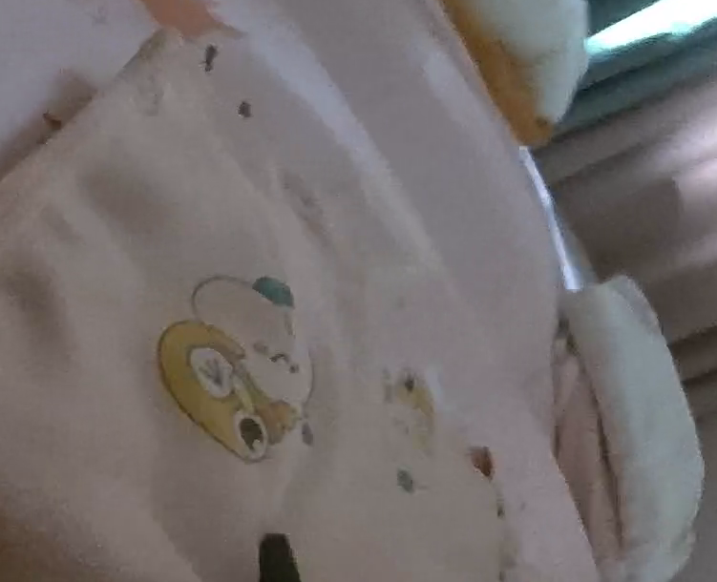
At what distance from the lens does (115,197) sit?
109mm

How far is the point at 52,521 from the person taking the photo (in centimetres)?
6.1

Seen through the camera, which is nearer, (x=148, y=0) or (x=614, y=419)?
(x=148, y=0)

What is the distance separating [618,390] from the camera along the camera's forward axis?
0.468 meters

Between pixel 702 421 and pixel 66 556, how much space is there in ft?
5.576

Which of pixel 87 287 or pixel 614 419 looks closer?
pixel 87 287

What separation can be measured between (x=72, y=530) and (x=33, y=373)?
0.95 inches

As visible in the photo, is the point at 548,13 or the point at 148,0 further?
the point at 548,13

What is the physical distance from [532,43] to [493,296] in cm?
30.8

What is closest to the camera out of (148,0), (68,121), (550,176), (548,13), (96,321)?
(96,321)

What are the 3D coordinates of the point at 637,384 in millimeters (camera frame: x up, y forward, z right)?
(-70, 484, 256)

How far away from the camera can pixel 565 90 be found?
1.985 ft

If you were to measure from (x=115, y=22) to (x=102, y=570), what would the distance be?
0.524 ft

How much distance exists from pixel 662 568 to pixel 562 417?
181 millimetres

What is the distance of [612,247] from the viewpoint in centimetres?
124.0

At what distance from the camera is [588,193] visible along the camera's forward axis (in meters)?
1.169

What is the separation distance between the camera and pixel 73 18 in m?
0.142

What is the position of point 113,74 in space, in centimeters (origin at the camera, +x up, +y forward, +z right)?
(6.3, 14.5, -6.3)

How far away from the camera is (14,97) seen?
10.9cm

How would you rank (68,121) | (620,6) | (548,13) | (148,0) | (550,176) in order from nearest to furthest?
1. (68,121)
2. (148,0)
3. (548,13)
4. (620,6)
5. (550,176)

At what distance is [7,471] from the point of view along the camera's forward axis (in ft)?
0.199

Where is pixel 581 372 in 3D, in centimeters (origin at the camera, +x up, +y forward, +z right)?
(-6.1, 47.6, 19.4)

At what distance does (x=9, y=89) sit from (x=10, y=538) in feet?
0.326
